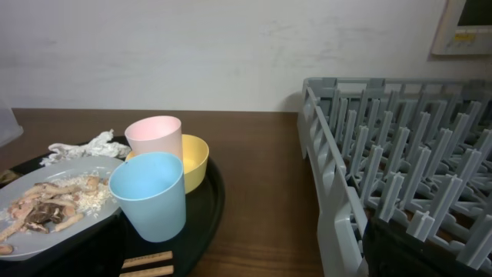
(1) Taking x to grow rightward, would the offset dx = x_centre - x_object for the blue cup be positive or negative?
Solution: positive
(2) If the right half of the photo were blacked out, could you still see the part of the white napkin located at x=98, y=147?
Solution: yes
